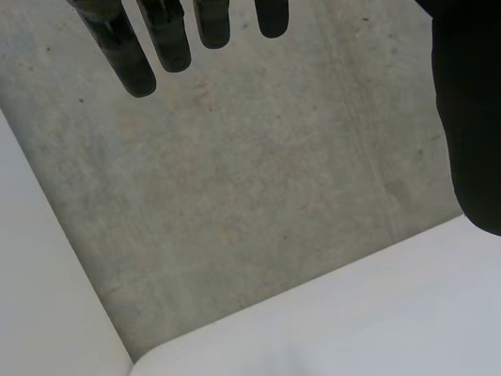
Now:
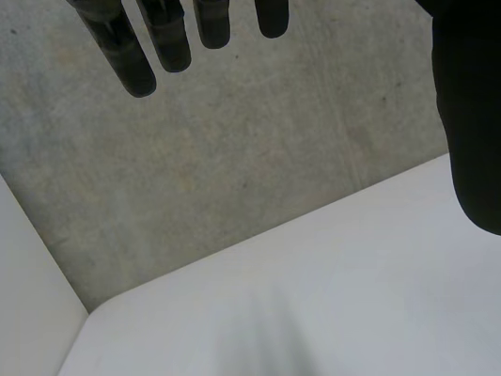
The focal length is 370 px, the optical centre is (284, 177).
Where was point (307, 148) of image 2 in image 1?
[345, 201]
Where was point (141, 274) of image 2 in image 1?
[183, 323]
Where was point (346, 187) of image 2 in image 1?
[384, 239]
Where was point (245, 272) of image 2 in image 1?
[287, 326]
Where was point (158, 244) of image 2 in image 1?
[200, 295]
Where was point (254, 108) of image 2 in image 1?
[294, 164]
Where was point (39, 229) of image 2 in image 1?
[92, 279]
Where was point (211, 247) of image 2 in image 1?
[252, 298]
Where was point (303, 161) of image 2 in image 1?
[341, 214]
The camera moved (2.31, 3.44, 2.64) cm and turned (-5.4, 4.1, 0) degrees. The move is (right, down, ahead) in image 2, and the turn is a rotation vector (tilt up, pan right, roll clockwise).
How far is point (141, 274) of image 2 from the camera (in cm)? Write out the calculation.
In image 1: (183, 323)
Lens distortion: small
With the camera's turn undone = (183, 323) rotated by (5.4, -4.1, 0) degrees = (158, 287)
Parallax in x = 158 - 141 = 17 px
Pixels from centre = 158 - 284 = -126 px
Depth = (focal length × move right - pixels from centre × move ahead) / parallax = (370 × 2.31 - (-126) × 2.64) / 17 = (854.7 - (-332.64)) / 17 = 1187.34 / 17 = 69.8 cm
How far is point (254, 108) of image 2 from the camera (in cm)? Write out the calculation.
In image 1: (294, 164)
Lens distortion: small
With the camera's turn undone = (294, 164) rotated by (5.4, -4.1, 0) degrees = (267, 129)
Parallax in y = 129 - 108 = 21 px
Pixels from centre = 129 - 177 = -48 px
Depth = (focal length × move down - pixels from centre × move ahead) / parallax = (370 × 3.44 - (-48) × 2.64) / 21 = (1272.8 - (-126.72)) / 21 = 1399.52 / 21 = 66.6 cm
